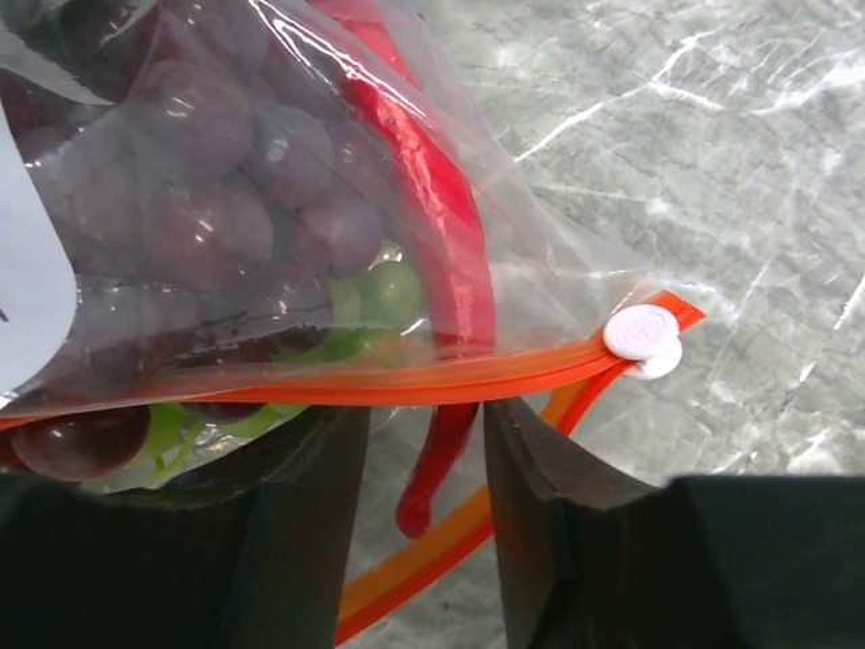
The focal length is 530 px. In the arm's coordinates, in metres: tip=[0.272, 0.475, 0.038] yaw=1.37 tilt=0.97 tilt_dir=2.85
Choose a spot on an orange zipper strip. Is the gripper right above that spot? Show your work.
Orange zipper strip: pixel (406, 383)
Where the gripper would land: (424, 387)
Error right in the picture ≈ -0.007 m
Error up in the picture ≈ 0.002 m
Picture right, in the arm's axes = (cos(yaw), sin(yaw)) = (cos(1.37), sin(1.37)) = (0.199, 0.980)
Picture up, in the arm's axes = (-sin(yaw), cos(yaw)) = (-0.980, 0.199)
Move = error right × picture right + error up × picture up = -0.007 × (0.199, 0.980) + 0.002 × (-0.980, 0.199) = (-0.003, -0.006) m
Target = tip + move = (0.272, 0.475) + (-0.003, -0.006) = (0.269, 0.469) m
Length of the move = √((-0.003)² + (-0.006)²) = 0.007 m
Lined up (within 0.02 m)? 0.007 < 0.02, so yes
